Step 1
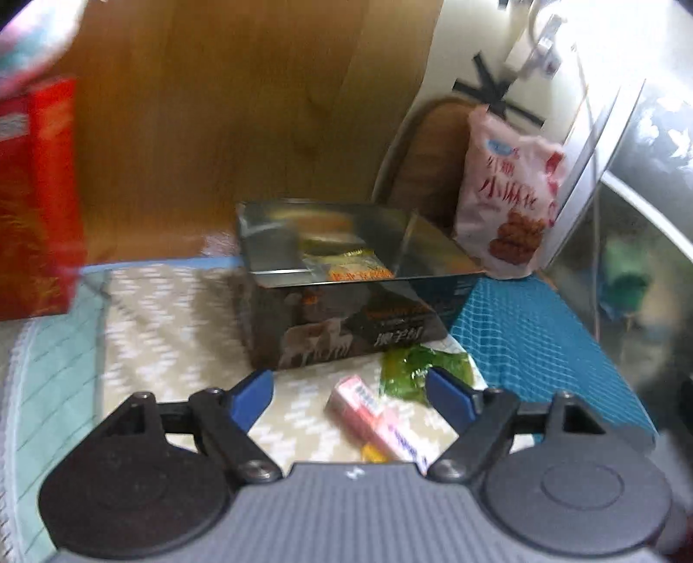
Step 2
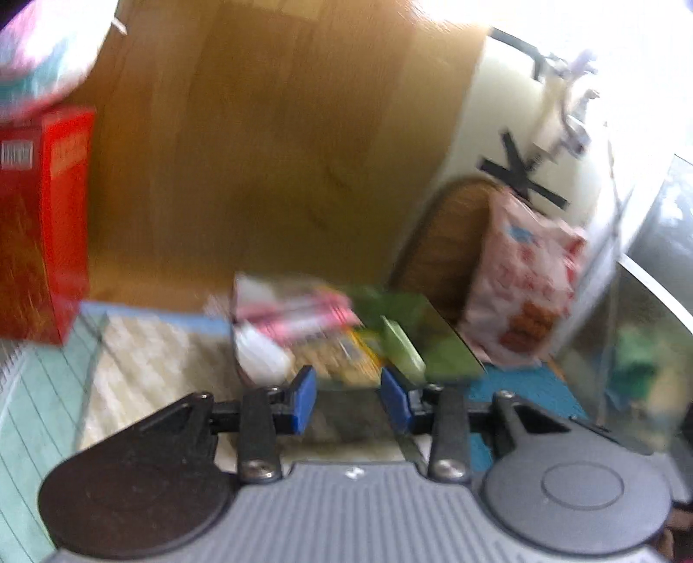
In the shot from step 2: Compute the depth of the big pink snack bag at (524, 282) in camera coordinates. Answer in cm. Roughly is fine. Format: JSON {"value_cm": 37}
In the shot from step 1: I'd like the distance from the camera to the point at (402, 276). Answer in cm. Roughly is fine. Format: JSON {"value_cm": 23}
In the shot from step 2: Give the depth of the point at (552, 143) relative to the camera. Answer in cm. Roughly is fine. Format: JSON {"value_cm": 32}
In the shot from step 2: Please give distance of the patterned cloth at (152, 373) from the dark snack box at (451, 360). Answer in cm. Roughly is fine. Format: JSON {"value_cm": 27}
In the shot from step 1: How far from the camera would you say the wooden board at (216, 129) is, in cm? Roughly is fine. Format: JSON {"value_cm": 26}
